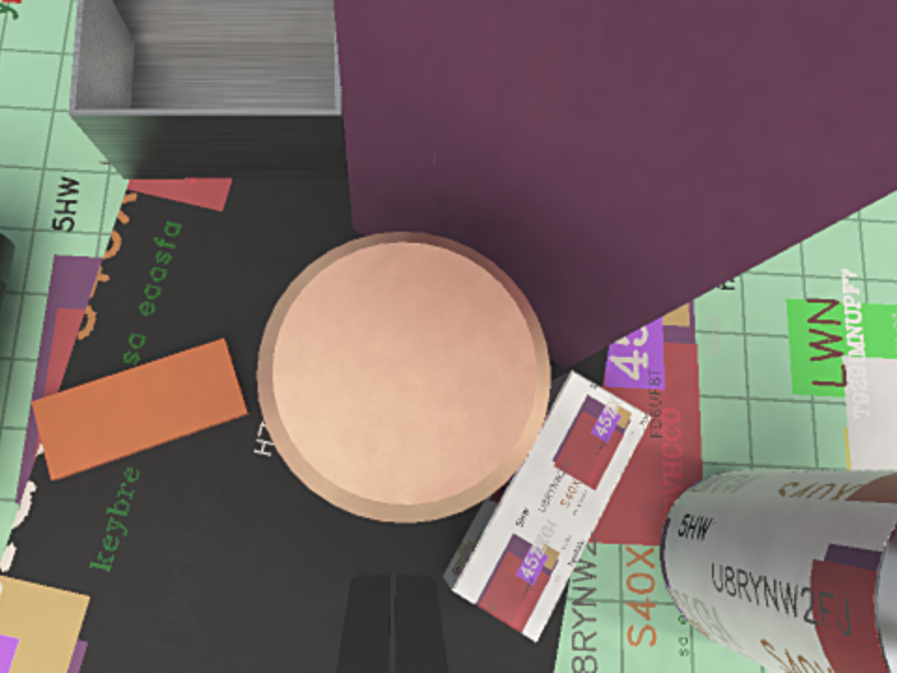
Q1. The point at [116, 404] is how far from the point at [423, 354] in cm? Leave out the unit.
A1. 16.0

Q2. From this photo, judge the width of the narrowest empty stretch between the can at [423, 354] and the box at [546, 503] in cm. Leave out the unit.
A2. 1.5

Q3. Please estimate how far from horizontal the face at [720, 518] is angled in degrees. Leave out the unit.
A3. 90

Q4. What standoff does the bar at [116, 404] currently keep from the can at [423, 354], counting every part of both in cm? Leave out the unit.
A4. 2.3

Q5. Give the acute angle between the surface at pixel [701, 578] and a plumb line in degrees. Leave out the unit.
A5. 0

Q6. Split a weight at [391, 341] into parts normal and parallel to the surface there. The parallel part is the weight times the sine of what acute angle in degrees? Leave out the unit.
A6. 0

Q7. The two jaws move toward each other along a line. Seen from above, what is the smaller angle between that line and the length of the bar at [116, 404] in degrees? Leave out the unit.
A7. 20

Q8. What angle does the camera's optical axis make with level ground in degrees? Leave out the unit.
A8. 77

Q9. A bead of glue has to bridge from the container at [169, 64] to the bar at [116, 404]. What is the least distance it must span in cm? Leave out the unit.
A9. 6.9

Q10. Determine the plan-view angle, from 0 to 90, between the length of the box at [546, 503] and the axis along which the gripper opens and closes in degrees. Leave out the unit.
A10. 60

